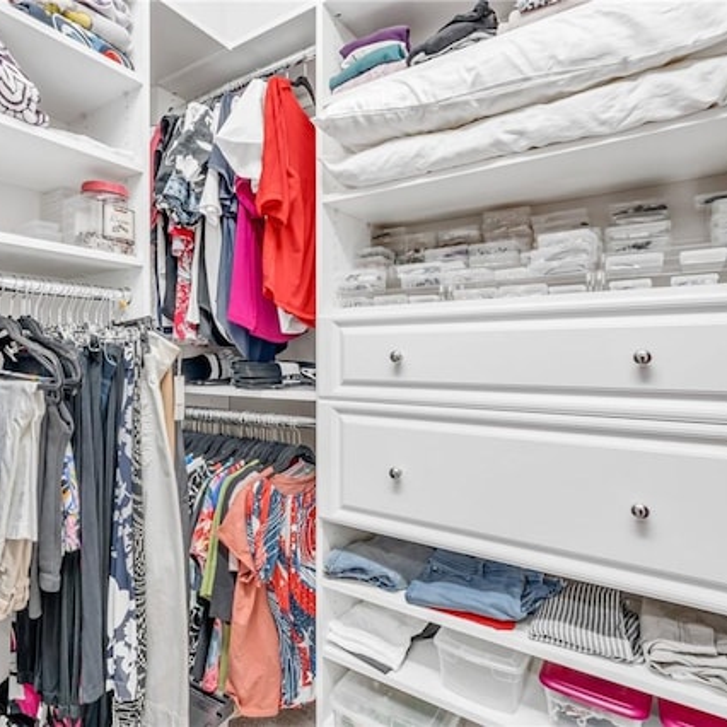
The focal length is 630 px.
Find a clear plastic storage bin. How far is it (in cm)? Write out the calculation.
Position in the image: (482, 669)
Edges: (434, 642), (521, 693)
Apparent span = √((521 − 434)² + (693 − 642)²) = 101 px
Real span ≈ 21.1 cm
Depth = focal length × real span / apparent span = 630 × 21.1 / 101 = 131.6 cm
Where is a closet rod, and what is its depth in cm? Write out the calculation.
Position in the image: (248, 418)
Edges: (185, 413), (314, 424)
Apparent span = √((314 − 185)² + (424 − 413)²) = 129 px
Real span ≈ 41.5 cm
Depth = focal length × real span / apparent span = 630 × 41.5 / 129 = 202.7 cm
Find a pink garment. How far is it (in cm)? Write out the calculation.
Position in the image: (250, 627)
Edges: (236, 499), (260, 715)
Apparent span = √((260 − 236)² + (715 − 499)²) = 217 px
Real span ≈ 55.7 cm
Depth = focal length × real span / apparent span = 630 × 55.7 / 217 = 161.7 cm
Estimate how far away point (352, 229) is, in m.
1.60
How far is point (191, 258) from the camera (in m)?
1.79
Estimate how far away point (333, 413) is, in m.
1.48
